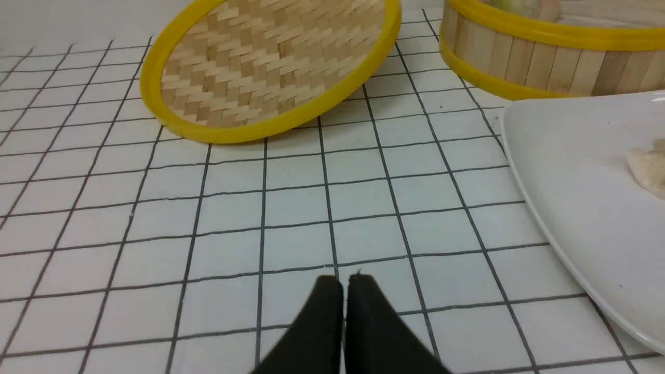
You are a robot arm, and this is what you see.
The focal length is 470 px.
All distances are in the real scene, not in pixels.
[INFO] est. distance the spot at pixel [635, 20] to the spot at pixel [61, 256]: 0.560 m
[INFO] the spot at pixel [29, 238] camera depth: 0.323 m
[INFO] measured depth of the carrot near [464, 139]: not in frame
